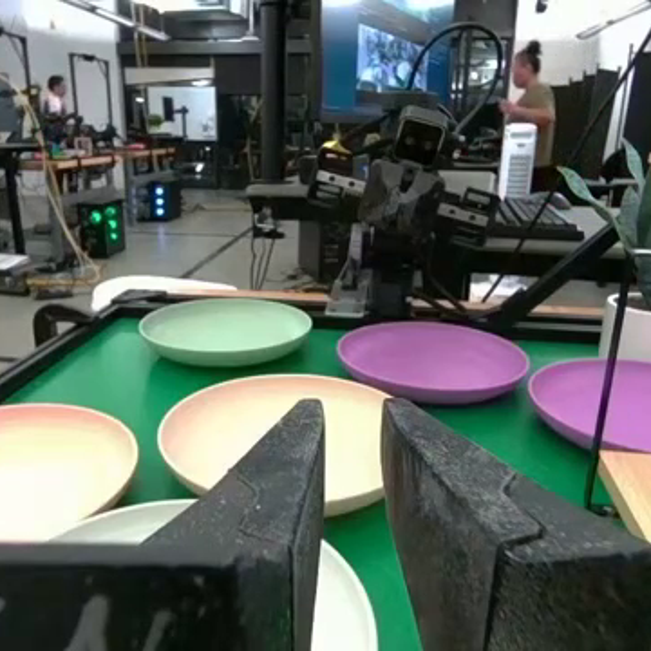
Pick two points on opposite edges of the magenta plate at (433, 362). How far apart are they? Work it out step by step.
Real span ≈ 18.9 cm
Edges: (339, 353), (524, 373)
Apparent span = √((524 - 339)² + (373 - 353)²) = 186 px
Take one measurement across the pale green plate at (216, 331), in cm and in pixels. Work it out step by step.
Real span ≈ 19.4 cm
Edges: (141, 332), (308, 332)
Apparent span = 308 - 141 = 167 px
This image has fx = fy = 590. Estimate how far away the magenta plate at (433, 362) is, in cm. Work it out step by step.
Depth = focal length · real span / apparent span = 590 · 18.9 / 186 = 60.0 cm
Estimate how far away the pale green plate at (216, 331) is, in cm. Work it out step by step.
Depth = focal length · real span / apparent span = 590 · 19.4 / 167 = 68.5 cm
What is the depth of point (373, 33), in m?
1.095
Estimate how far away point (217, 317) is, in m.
0.752
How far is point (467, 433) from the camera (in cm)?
50.0
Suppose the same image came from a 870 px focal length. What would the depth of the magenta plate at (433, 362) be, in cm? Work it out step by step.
Depth = focal length · real span / apparent span = 870 · 18.9 / 186 = 88.4 cm
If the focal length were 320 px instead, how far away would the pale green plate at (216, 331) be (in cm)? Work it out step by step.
Depth = focal length · real span / apparent span = 320 · 19.4 / 167 = 37.2 cm
